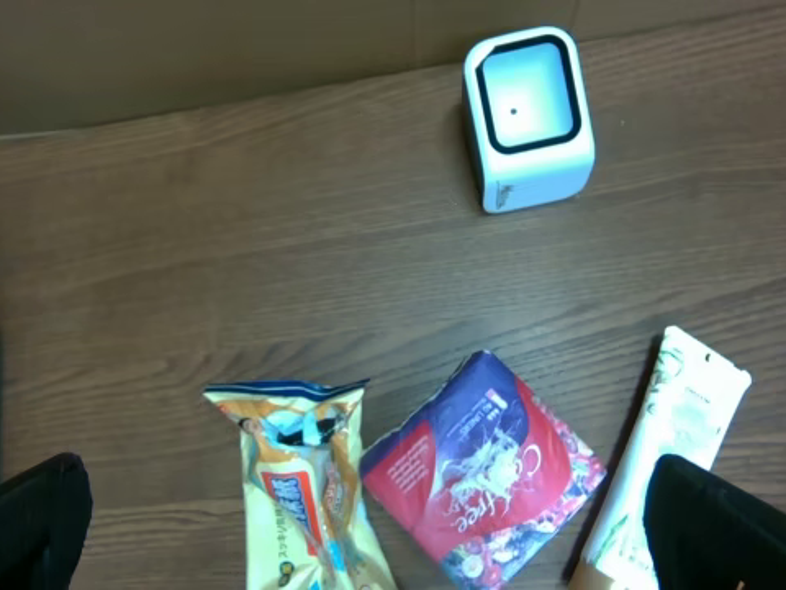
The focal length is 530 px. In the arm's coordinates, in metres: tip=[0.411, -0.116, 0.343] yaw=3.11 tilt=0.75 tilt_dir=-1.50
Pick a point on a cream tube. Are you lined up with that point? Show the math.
Cream tube: pixel (696, 387)
Spot straight below the gripper: (396, 462)
Offset right in the image ≈ 0.223 m
Offset up in the image ≈ 0.054 m
Image right, in the arm's axes = (cos(yaw), sin(yaw)) = (cos(3.11), sin(3.11)) = (-1.000, 0.032)
Image up, in the arm's axes = (-sin(yaw), cos(yaw)) = (-0.032, -1.000)
Move = offset right × image right + offset up × image up = 0.223 × (-1.000, 0.032) + 0.054 × (-0.032, -1.000) = (-0.225, -0.047) m
Goal = tip + move = (0.411, -0.116) + (-0.225, -0.047) = (0.186, -0.163) m
Distance to move = √((-0.225)² + (-0.047)²) = 0.230 m
Lined up (within 0.02 m)? 0.230 ≥ 0.02, so no
